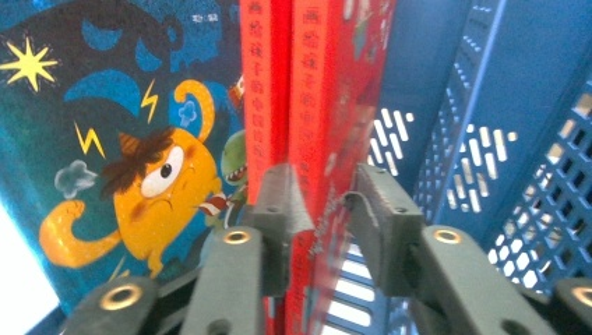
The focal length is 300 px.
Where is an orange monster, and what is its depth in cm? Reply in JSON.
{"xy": [119, 161], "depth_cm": 14.8}
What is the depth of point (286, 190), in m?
0.08
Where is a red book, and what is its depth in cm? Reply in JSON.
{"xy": [328, 105], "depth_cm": 8.3}
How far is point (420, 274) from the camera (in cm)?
7.1
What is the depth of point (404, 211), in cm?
7.7
